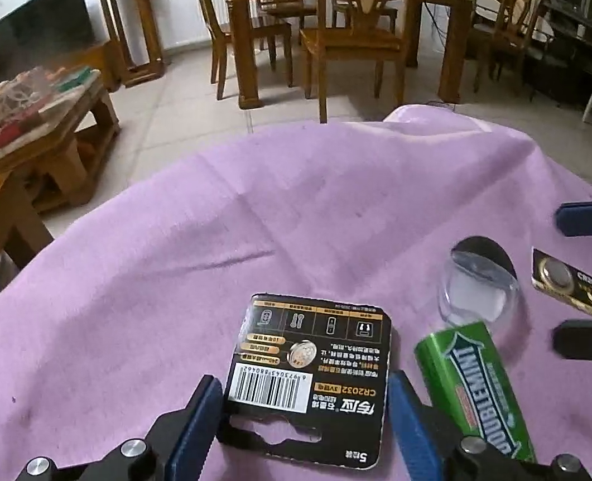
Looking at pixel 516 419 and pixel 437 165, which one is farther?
pixel 437 165

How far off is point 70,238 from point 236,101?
2.045 meters

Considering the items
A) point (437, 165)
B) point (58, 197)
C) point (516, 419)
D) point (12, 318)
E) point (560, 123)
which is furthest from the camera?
point (560, 123)

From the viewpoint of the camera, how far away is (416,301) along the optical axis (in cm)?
14.0

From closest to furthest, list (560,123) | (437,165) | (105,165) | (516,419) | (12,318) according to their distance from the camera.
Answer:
(516,419), (12,318), (437,165), (105,165), (560,123)

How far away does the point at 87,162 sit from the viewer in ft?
4.997

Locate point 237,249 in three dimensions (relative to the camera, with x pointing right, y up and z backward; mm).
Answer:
(-27, -4, -159)

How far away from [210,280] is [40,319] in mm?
93

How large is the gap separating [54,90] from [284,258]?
1978 mm

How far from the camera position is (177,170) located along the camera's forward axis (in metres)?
0.198

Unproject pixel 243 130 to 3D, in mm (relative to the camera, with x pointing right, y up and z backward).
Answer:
(-270, 578, -1725)

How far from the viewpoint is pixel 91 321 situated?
0.135 meters

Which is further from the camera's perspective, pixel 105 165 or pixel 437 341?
pixel 105 165

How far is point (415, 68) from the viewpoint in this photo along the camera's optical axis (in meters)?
2.413

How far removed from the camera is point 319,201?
0.176 metres

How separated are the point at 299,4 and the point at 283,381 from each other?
2.880 metres

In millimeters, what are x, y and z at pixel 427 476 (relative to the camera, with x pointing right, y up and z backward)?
(32, -55, -64)

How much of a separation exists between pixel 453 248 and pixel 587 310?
8.2 cm

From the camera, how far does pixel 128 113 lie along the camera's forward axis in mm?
2110

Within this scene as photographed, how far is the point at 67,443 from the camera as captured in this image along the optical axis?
98 mm

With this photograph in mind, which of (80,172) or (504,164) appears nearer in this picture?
(504,164)

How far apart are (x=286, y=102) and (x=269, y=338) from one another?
6.546 ft

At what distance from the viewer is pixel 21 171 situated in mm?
1204
